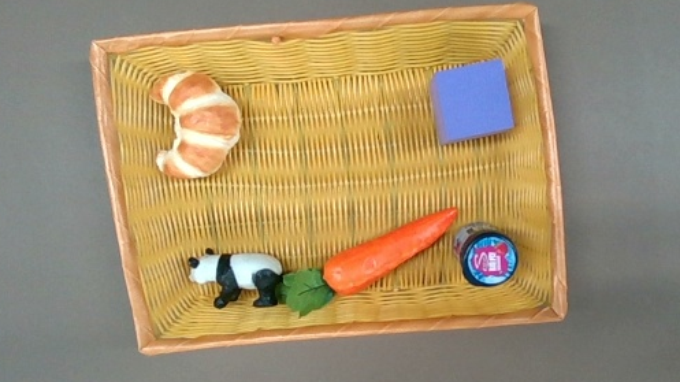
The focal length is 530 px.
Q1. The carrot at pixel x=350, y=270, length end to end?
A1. 123 mm.

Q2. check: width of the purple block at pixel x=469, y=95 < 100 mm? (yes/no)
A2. Yes.

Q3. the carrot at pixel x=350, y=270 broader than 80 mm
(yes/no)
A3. No.

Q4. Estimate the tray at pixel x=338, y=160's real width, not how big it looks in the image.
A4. 277 mm.

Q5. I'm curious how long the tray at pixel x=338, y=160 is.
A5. 396 mm.

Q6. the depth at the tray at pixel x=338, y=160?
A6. 526 mm.

